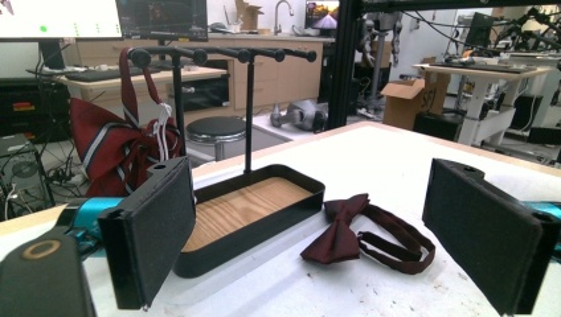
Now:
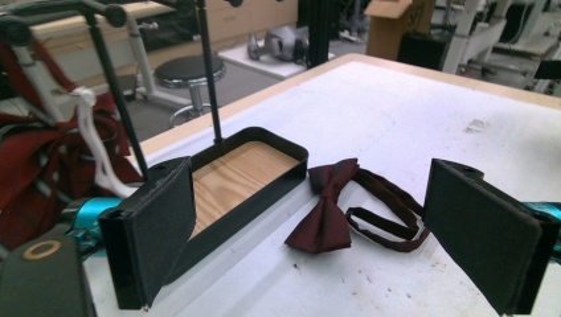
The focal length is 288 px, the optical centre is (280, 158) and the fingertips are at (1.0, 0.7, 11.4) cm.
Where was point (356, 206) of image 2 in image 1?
[366, 231]
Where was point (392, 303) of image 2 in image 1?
[396, 312]
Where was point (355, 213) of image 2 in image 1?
[364, 238]
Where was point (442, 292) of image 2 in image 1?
[443, 309]
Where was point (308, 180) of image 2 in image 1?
[324, 211]
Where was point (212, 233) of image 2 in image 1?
[234, 240]
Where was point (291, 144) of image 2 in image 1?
[310, 180]
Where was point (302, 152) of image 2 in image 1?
[319, 185]
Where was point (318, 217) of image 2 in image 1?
[331, 234]
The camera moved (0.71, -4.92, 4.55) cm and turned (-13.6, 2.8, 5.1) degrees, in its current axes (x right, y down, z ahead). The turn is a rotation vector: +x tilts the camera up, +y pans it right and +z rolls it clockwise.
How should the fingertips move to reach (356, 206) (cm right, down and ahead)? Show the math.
Match in image 1: (366, 231)
Lens distortion: small
Corrected for the turn = (366, 231) rotated by (13.6, -2.8, -5.1) degrees = (352, 154)
Shift in y = 154 - 206 = -52 px
Pixels from centre = 154 - 158 = -4 px
Depth = (focal length * move down - pixels from centre * move ahead) / shift = (288 * (-4.92) - (-4) * 4.55) / (-52) = (-1416.96 - (-18.2)) / (-52) = -1398.76 / (-52) = 26.9 cm
Right of the camera = (x - centre x) * depth / focal length = (356 - 280) * 26.9 / 288 = 7.1 cm
Down from the camera = (y - centre y) * depth / focal length = (206 - 158) * 26.9 / 288 = 4.5 cm
Offset = (right, down, depth) - fingertips = (7.1, 4.5, 26.9) - (1.0, 0.7, 11.4) = (6.1, 3.8, 15.5) cm
If I closed now, would that point be between the fingertips? no
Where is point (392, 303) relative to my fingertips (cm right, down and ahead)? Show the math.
Match in image 1: (396, 312)
Lens distortion: small
Corrected for the turn = (396, 312) rotated by (13.6, -2.8, -5.1) degrees = (380, 222)
Shift in y = 222 - 303 = -81 px
Pixels from centre = 222 - 158 = 64 px
Depth = (focal length * move down - pixels from centre * move ahead) / shift = (288 * (-4.92) - 64 * 4.55) / (-81) = (-1416.96 - 291.2) / (-81) = -1708.16 / (-81) = 21.1 cm
Right of the camera = (x - centre x) * depth / focal length = (392 - 280) * 21.1 / 288 = 8.2 cm
Down from the camera = (y - centre y) * depth / focal length = (303 - 158) * 21.1 / 288 = 10.6 cm
Offset = (right, down, depth) - fingertips = (8.2, 10.6, 21.1) - (1.0, 0.7, 11.4) = (7.2, 9.9, 9.7) cm
If I closed now, would that point be between the fingertips? no
